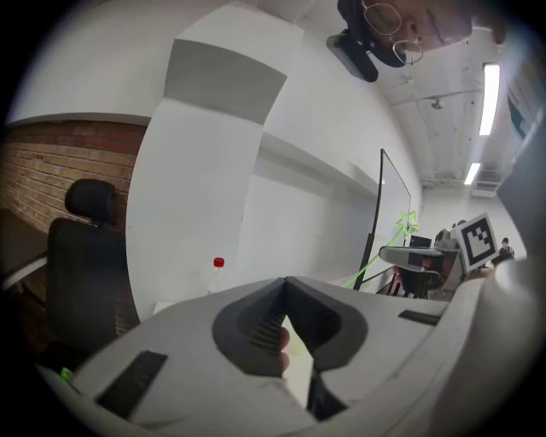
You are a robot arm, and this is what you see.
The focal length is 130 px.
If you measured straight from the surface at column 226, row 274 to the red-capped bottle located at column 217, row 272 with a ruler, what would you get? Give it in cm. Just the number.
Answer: 9.3
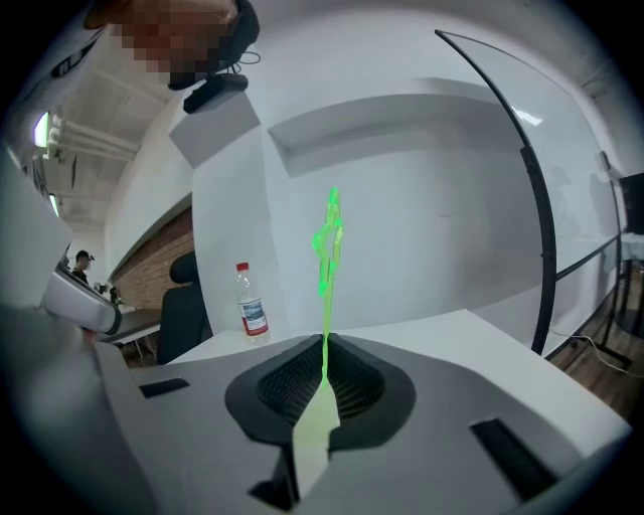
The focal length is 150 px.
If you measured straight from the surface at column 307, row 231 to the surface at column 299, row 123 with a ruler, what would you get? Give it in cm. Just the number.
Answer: 42.3
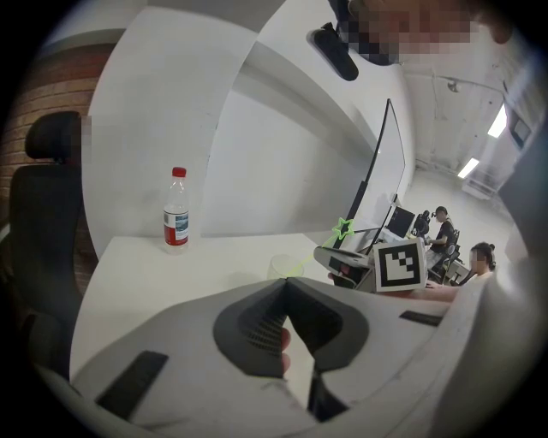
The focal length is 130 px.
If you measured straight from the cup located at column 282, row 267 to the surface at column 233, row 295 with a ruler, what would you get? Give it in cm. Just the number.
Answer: 27.5
